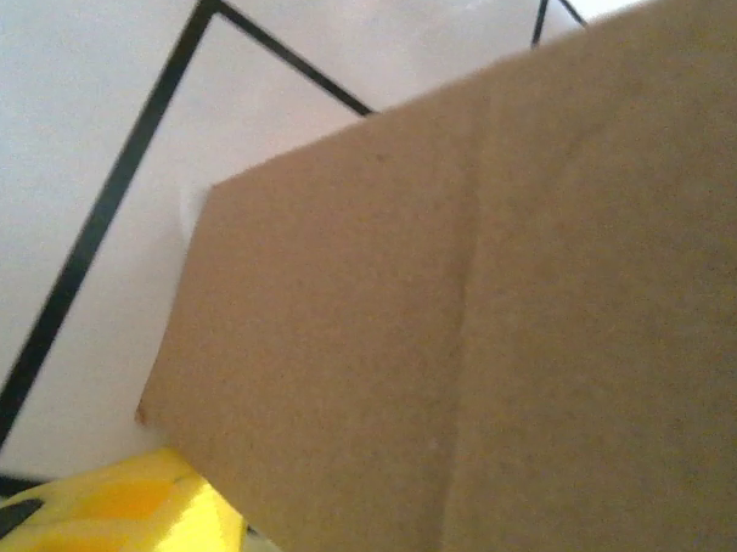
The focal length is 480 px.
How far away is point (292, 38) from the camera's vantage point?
11.4cm

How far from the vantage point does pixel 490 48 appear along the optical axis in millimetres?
159

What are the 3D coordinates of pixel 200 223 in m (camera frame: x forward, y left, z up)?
(0.094, 0.033, 0.010)

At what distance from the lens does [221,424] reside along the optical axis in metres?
0.069

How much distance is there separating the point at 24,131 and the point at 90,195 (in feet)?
0.047

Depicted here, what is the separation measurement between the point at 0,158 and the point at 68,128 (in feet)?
0.040

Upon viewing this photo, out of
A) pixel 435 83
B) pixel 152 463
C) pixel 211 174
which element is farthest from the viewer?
pixel 435 83

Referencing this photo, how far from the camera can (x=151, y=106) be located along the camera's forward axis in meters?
0.094

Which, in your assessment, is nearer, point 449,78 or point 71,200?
point 71,200

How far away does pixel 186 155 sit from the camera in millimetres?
97

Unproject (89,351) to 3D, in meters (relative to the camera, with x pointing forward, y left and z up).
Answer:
(0.084, 0.049, -0.013)

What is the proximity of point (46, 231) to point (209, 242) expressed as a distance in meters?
0.027

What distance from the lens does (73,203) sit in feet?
0.277

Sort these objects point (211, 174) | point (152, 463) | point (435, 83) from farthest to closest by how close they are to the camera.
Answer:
point (435, 83) → point (211, 174) → point (152, 463)

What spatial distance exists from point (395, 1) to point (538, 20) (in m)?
0.071

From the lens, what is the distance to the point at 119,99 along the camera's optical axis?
0.090m

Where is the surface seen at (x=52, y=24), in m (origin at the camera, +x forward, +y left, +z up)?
(0.085, 0.057, 0.045)

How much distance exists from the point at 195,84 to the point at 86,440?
72mm

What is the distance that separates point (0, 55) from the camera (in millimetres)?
80

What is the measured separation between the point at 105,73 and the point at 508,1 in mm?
138

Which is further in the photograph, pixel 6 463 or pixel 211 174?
pixel 211 174

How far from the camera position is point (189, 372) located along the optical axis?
80 millimetres
